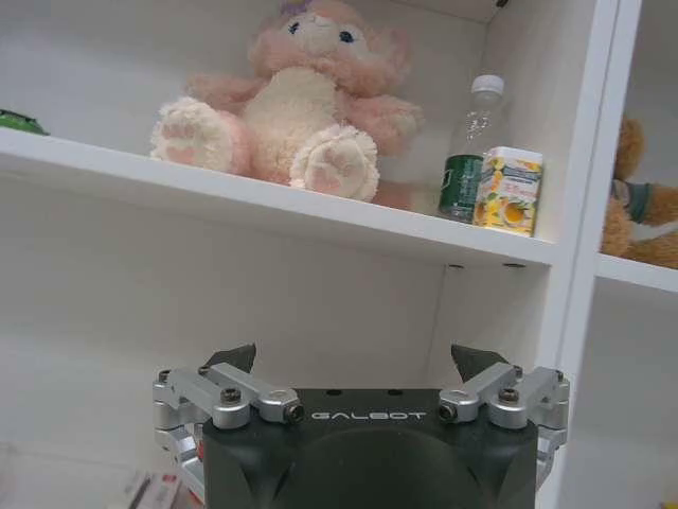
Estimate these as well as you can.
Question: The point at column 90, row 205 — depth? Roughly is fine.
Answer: Looks like 52 cm.

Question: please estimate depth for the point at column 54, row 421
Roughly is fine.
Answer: That's 51 cm.

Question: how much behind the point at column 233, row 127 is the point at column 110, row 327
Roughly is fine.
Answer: Something like 16 cm.

